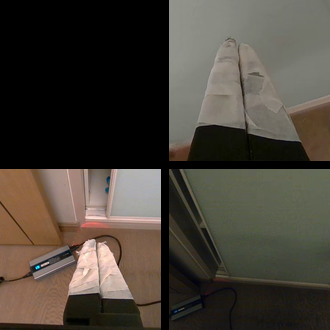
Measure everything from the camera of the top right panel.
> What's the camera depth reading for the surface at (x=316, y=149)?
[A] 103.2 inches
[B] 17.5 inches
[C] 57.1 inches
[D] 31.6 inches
[D]
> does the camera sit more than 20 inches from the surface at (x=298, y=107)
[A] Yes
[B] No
[A]
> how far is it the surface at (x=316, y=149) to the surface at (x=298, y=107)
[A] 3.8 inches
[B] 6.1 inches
[B]
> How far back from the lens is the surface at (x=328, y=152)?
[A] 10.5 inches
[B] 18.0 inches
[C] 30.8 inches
[C]
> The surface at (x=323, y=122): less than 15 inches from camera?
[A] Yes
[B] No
[B]
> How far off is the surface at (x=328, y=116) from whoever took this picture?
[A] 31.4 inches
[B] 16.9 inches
[A]
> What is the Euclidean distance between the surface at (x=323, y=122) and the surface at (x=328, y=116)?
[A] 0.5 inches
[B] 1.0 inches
[B]
